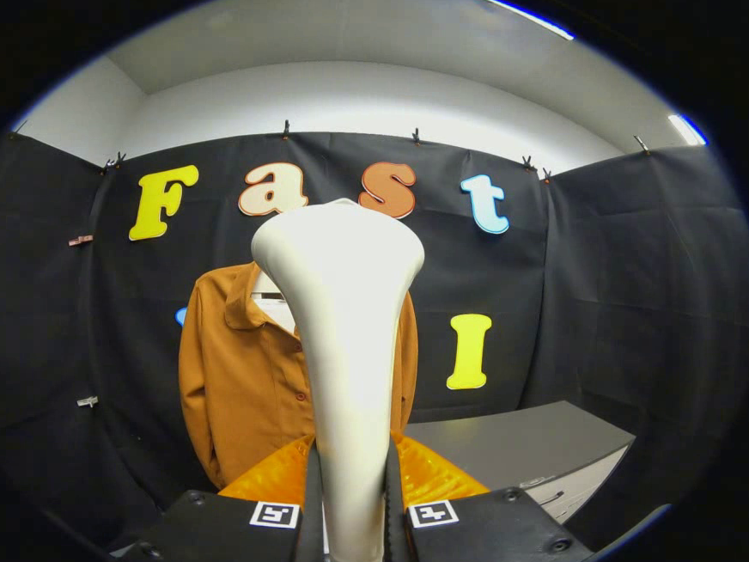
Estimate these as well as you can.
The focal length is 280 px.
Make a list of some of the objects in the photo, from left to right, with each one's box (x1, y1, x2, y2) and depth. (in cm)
yellow letter: [129, 165, 198, 241]; 75.0 cm
brown shirt: [179, 262, 417, 488]; 44.8 cm
yellow letter: [239, 162, 308, 216]; 81.7 cm
yellow letter: [447, 314, 492, 389]; 93.6 cm
blue letter: [460, 174, 509, 234]; 87.6 cm

